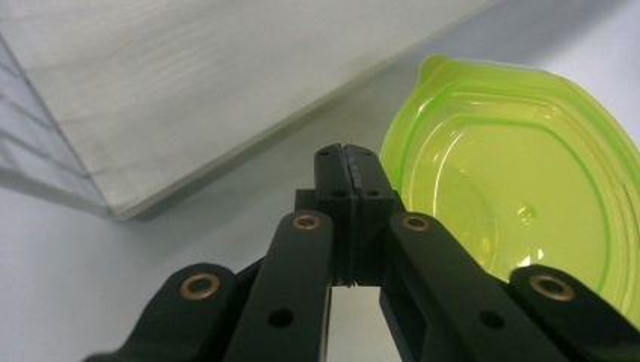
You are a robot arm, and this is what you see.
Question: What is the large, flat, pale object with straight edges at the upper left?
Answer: A whitish board or panel

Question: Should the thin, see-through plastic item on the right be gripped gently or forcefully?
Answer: Gently

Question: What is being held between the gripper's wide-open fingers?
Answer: Nothing; the fingers are closed together

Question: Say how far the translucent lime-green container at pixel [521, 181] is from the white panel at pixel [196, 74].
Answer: From the translucent lime-green container at pixel [521, 181] to the white panel at pixel [196, 74] it is 16.0 cm.

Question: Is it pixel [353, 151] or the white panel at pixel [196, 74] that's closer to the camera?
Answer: Of pixel [353, 151] and the white panel at pixel [196, 74], nearest the camera position is pixel [353, 151].

